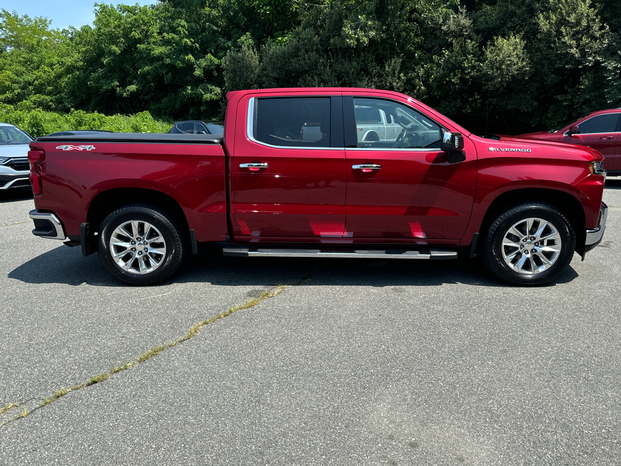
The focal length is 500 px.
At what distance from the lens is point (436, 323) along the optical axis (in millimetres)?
4116

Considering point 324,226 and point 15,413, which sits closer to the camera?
point 15,413

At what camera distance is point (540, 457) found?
254 cm

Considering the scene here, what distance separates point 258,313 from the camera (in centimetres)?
433

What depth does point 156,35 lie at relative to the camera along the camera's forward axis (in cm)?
3108

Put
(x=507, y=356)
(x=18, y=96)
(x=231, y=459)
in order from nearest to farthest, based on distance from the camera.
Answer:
(x=231, y=459)
(x=507, y=356)
(x=18, y=96)

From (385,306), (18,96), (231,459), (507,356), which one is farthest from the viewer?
(18,96)

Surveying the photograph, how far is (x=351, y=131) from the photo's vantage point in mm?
4859

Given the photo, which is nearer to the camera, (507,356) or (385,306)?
(507,356)

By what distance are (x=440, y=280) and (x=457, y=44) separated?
62.7 feet

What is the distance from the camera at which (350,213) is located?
4879mm

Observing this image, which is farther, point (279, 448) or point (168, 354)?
point (168, 354)

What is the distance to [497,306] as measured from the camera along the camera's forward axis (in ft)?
14.8

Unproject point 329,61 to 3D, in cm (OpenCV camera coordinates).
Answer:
(85, -764, 2212)

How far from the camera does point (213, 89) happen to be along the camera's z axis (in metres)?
30.3

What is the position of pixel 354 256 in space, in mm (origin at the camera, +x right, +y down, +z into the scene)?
(419, 223, 4806)

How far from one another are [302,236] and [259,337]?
4.60 ft

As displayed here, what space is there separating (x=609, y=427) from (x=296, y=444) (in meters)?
1.70

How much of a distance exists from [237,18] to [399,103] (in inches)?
1122

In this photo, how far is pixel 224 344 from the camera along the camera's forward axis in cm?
372

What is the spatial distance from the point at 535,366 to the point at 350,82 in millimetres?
19973

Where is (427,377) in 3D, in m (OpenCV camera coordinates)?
(0.75, 0.93, 3.27)

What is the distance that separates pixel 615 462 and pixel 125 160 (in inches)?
173
